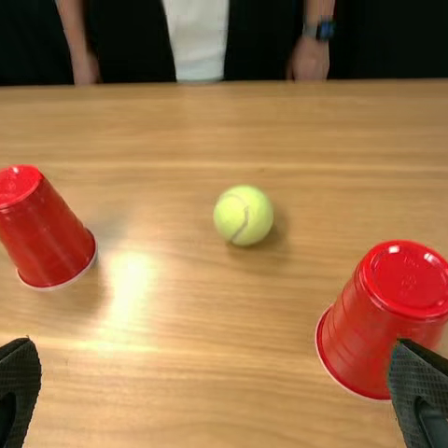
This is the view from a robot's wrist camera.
(1) Grasp planning: width of the tennis ball, in inches? Reply in plain English.
Solution: A grasp on the tennis ball requires a jaw opening of about 2.5 in.
(2) For the red cup at (400,293) and the tennis ball, whose distance to the camera is larger? Reply in plain English.
Solution: Ranking the red cup at (400,293) and the tennis ball by depth, the farther comes out as the tennis ball.
